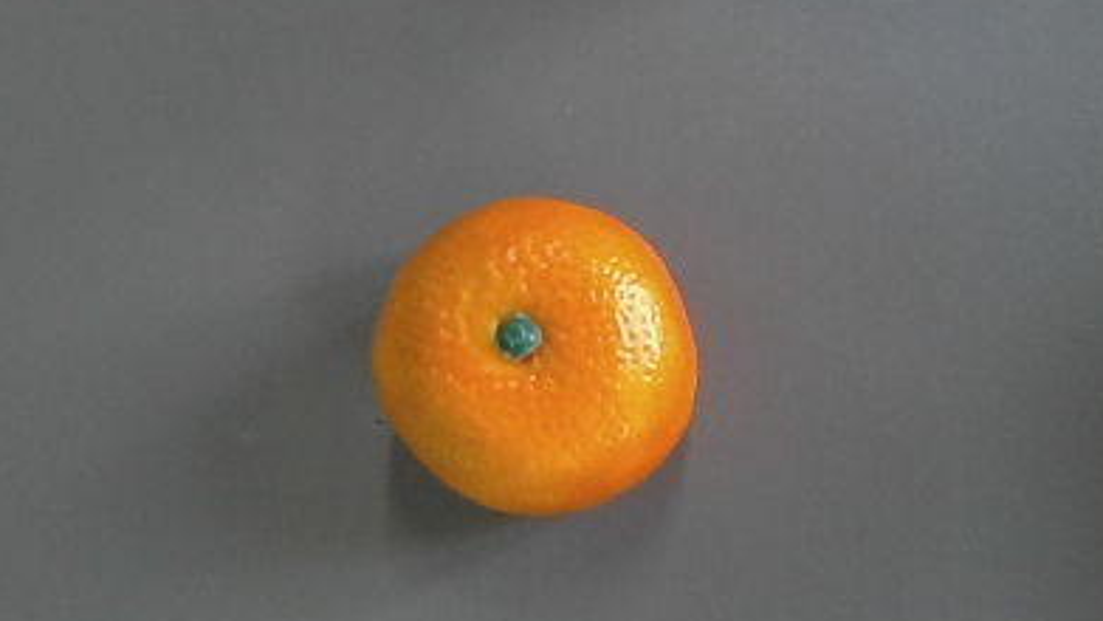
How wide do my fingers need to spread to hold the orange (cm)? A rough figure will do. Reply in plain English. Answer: I'd say 7cm.
